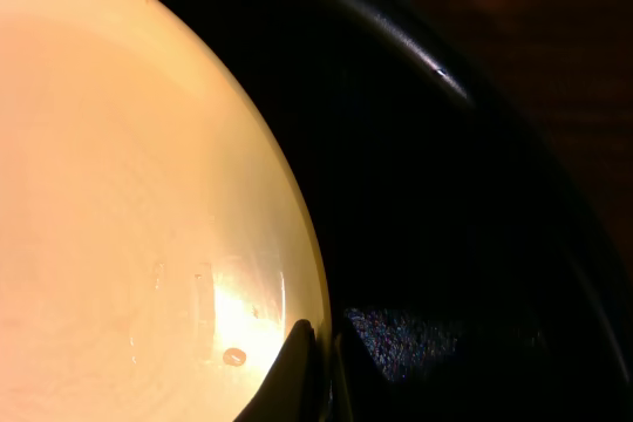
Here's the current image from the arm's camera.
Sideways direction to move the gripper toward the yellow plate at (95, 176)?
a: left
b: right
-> a
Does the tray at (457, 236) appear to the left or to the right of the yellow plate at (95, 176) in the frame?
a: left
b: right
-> b
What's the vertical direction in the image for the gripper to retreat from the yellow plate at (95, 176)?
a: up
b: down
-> b
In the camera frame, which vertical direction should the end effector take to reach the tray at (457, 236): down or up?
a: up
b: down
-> a
